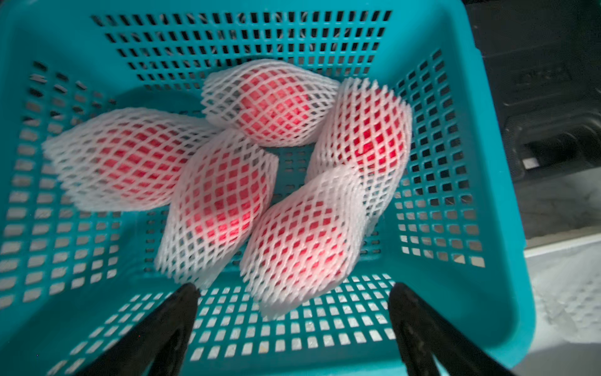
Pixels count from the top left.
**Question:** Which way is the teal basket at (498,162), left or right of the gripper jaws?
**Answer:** Right

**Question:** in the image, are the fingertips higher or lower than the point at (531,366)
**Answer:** Higher

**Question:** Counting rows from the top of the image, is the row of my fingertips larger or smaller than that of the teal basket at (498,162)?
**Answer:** Larger

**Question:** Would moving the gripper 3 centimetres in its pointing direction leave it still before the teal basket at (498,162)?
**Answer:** Yes

